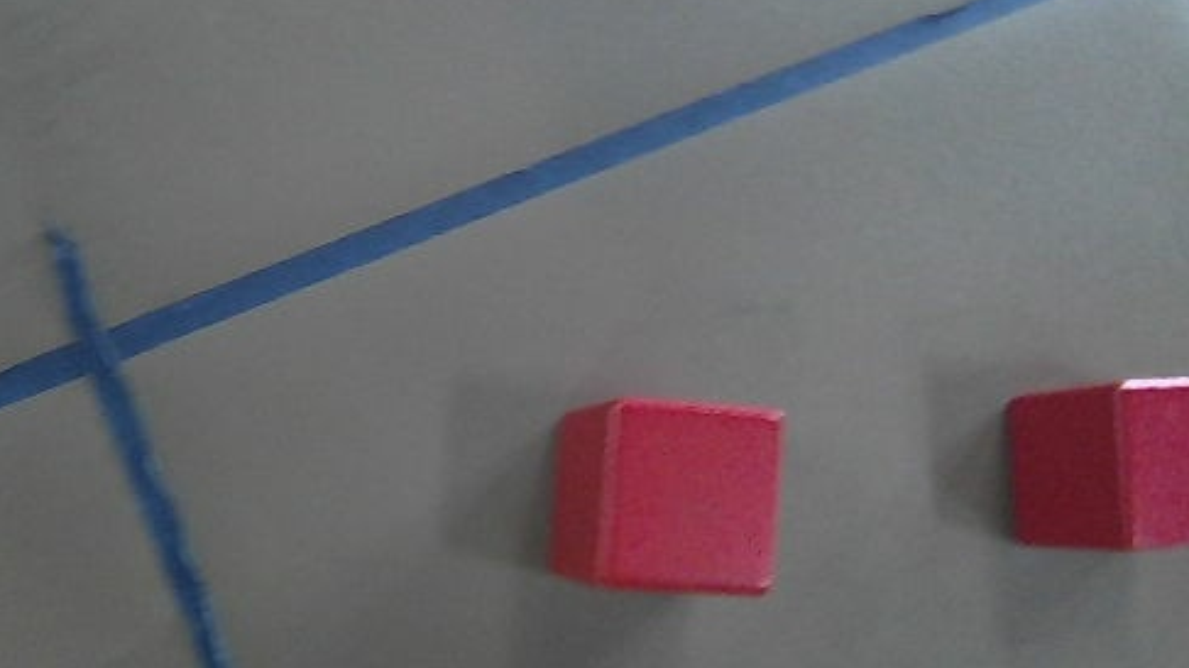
| the block at pixel (669,483) depth from viewpoint (cm) | 33.2 |
| estimated width of the block at pixel (669,483) (cm) | 6.7 |
